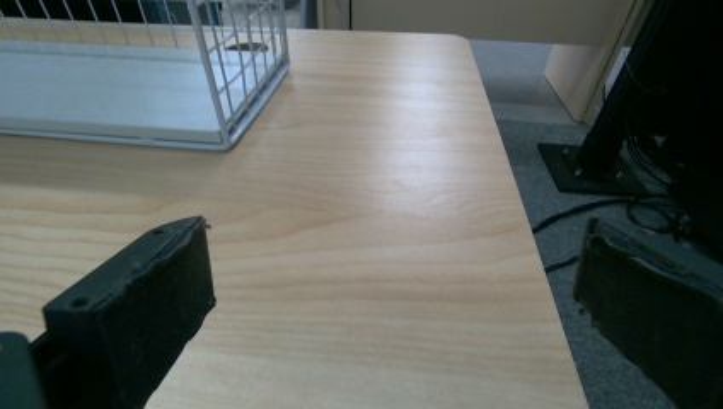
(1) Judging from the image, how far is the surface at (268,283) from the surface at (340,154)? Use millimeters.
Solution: 111 millimeters
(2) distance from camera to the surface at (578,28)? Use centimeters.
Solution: 145 centimeters
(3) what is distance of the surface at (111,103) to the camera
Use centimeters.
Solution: 28 centimeters
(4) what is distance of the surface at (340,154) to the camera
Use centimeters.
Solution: 25 centimeters
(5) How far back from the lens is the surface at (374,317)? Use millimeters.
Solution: 158 millimeters
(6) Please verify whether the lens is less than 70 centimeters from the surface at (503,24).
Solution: No
